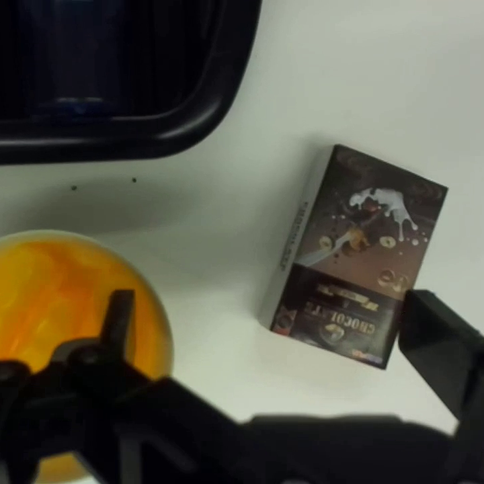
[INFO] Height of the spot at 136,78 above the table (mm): 20
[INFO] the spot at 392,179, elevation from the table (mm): 17
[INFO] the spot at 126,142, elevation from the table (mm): 32
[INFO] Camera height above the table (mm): 200
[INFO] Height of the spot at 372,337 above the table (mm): 19
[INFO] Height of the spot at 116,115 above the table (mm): 30
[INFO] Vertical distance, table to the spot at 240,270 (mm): 0
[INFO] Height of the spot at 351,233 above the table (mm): 17
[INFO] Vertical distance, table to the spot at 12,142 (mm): 34
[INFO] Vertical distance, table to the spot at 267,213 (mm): 0
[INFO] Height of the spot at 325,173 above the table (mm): 16
